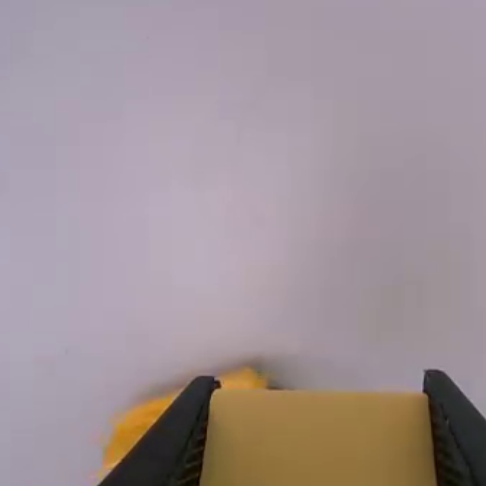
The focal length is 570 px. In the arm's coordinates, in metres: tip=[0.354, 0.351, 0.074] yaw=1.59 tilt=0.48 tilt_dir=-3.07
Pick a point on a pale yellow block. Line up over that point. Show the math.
Pale yellow block: pixel (303, 463)
Where the gripper would land: (316, 406)
Error right in the image ≈ -0.001 m
Error up in the image ≈ -0.002 m
Image right, in the arm's axes = (cos(yaw), sin(yaw)) = (cos(1.59), sin(1.59)) = (-0.019, 1.000)
Image up, in the arm's axes = (-sin(yaw), cos(yaw)) = (-1.000, -0.019)
Move = error right × image right + error up × image up = -0.001 × (-0.019, 1.000) + (-0.002) × (-1.000, -0.019) = (0.002, -0.001) m
Target = tip + move = (0.354, 0.351) + (0.002, -0.001) = (0.356, 0.350) m
Length of the move = √(0.002² + (-0.001)²) = 0.002 m
Lined up before moving (within 0.02 m)? 0.002 < 0.02, so yes
